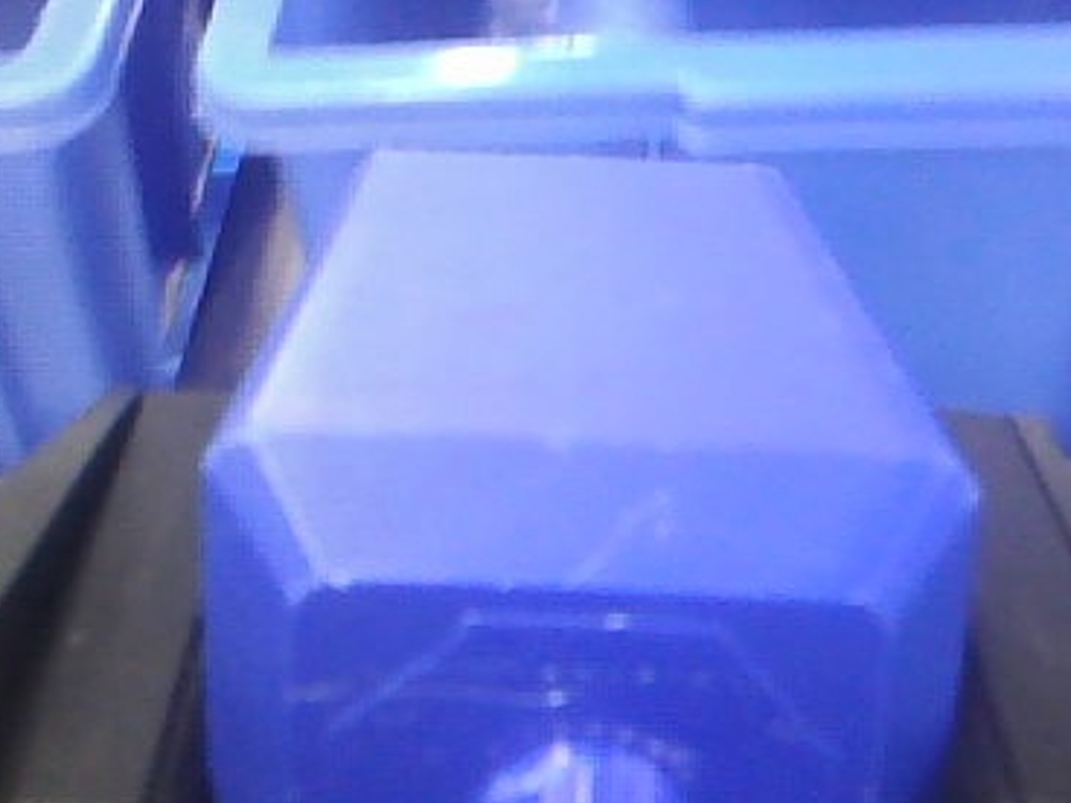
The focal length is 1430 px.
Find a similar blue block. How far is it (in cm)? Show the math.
Pixel: (592, 516)
Edges: (208, 554), (970, 554)
Span in pixels = 970 − 208 = 762 px
Actual span ≈ 4.2 cm
Depth = focal length × actual span ÷ span in pixels = 1430 × 4.2 ÷ 762 = 7.9 cm
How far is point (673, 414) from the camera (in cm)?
8.3
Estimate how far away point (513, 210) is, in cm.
11.3
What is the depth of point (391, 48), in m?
0.51
